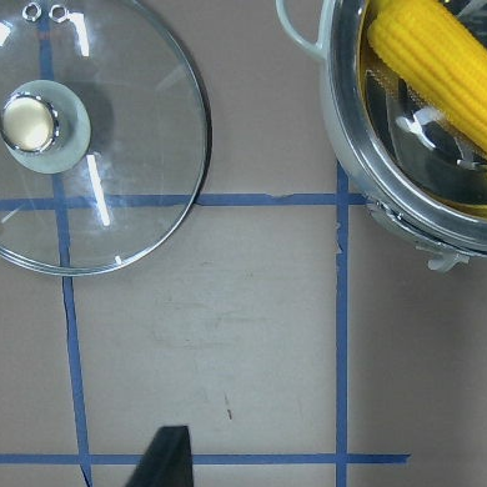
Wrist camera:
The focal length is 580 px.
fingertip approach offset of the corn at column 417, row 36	25.7 centimeters
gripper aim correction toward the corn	4.3 centimeters to the right, 15.8 centimeters up
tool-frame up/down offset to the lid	11.2 centimeters up
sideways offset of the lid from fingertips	21.1 centimeters to the left
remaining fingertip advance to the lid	30.1 centimeters
